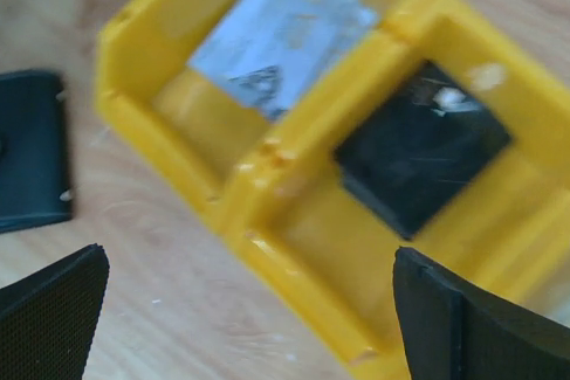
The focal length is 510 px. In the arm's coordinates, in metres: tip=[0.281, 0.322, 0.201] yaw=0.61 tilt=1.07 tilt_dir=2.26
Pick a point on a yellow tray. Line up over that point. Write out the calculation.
Yellow tray: at (251, 170)
Spot straight below the gripper: (294, 276)
Gap right in the picture ≈ -0.019 m
Gap up in the picture ≈ 0.052 m
Picture right, in the arm's axes = (cos(yaw), sin(yaw)) = (cos(0.61), sin(0.61)) = (0.820, 0.573)
Picture up, in the arm's axes = (-sin(yaw), cos(yaw)) = (-0.573, 0.820)
Move = gap right × picture right + gap up × picture up = -0.019 × (0.820, 0.573) + 0.052 × (-0.573, 0.820) = (-0.045, 0.032) m
Goal = tip + move = (0.281, 0.322) + (-0.045, 0.032) = (0.236, 0.354) m
Length of the move = √((-0.045)² + 0.032²) = 0.055 m
Lined up to begin with (within 0.02 m)? 0.055 ≥ 0.02, so no
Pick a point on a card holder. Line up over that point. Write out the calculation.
Card holder: at (13, 166)
Spot straight below the gripper: (294, 276)
Gap right in the picture ≈ -0.193 m
Gap up in the picture ≈ 0.074 m
Picture right, in the arm's axes = (cos(yaw), sin(yaw)) = (cos(0.61), sin(0.61)) = (0.820, 0.573)
Picture up, in the arm's axes = (-sin(yaw), cos(yaw)) = (-0.573, 0.820)
Move = gap right × picture right + gap up × picture up = -0.193 × (0.820, 0.573) + 0.074 × (-0.573, 0.820) = (-0.201, -0.050) m
Goal = tip + move = (0.281, 0.322) + (-0.201, -0.050) = (0.080, 0.272) m
Length of the move = √((-0.201)² + (-0.050)²) = 0.207 m
Lined up to begin with (within 0.02 m)? 0.207 ≥ 0.02, so no
